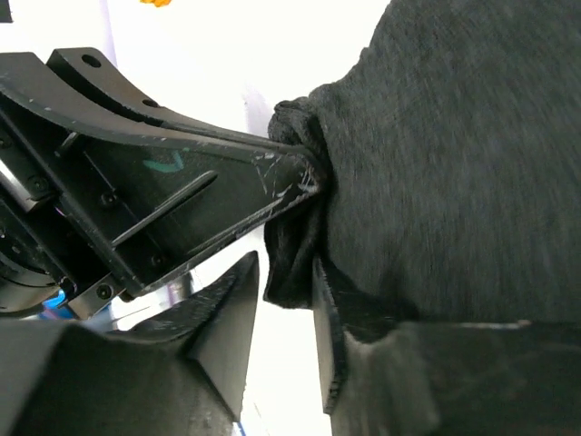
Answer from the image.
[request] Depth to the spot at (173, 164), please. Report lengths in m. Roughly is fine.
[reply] About 0.13 meters
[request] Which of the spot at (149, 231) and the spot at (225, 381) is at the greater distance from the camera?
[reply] The spot at (149, 231)
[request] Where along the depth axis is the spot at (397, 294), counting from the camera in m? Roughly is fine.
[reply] About 0.10 meters
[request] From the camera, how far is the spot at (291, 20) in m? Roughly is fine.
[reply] About 0.13 meters
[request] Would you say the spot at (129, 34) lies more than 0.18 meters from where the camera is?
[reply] Yes
